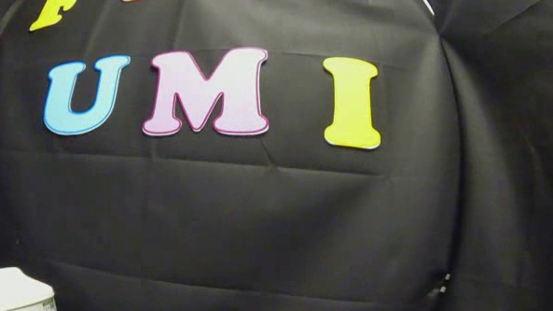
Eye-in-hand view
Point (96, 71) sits 0.85 meters from the camera.
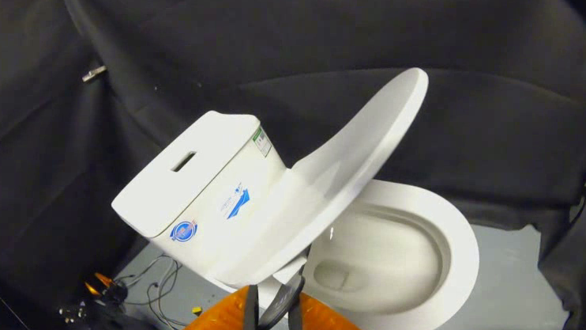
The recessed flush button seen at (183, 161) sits 0.55 meters from the camera.
